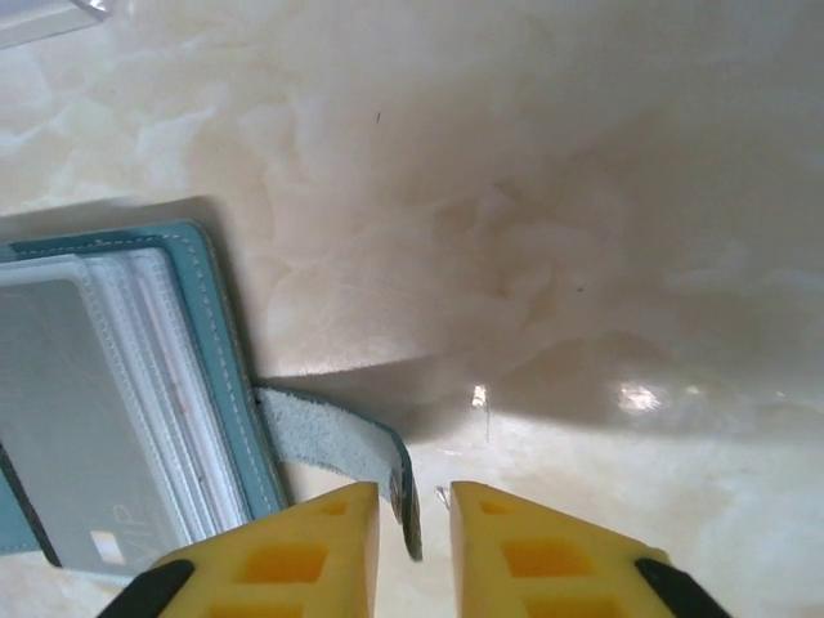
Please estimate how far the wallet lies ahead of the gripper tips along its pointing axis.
1.1 inches
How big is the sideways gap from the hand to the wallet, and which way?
2.6 inches left
